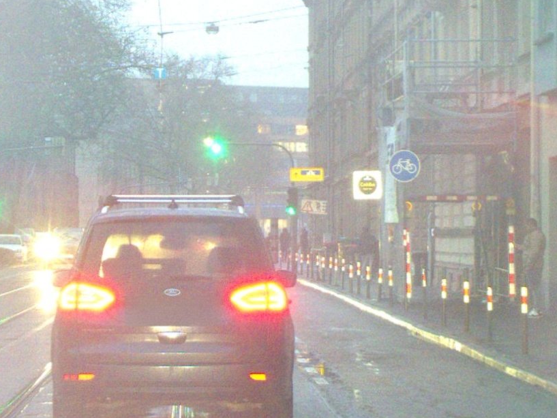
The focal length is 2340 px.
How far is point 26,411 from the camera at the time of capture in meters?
16.6

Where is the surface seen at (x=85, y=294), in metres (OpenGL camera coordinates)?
(-1.38, -0.61, -16.69)

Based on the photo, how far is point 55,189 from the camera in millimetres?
16587

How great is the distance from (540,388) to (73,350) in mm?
8605

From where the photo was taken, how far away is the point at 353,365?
1676 centimetres

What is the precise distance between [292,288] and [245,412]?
0.96 meters

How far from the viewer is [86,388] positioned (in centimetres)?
1665

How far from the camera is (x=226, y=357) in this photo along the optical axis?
16705 mm

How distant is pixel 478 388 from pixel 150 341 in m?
8.13

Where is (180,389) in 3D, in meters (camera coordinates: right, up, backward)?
(-0.70, -1.28, -16.65)

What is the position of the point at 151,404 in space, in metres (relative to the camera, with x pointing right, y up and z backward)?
(-0.92, -1.39, -16.72)

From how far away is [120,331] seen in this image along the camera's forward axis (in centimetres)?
1663

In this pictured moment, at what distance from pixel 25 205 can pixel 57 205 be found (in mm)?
224

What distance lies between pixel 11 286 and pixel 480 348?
28.8 ft

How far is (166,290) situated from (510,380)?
331 inches

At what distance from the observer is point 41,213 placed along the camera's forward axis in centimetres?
1661

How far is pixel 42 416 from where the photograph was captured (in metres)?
16.5

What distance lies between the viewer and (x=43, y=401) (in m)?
16.5
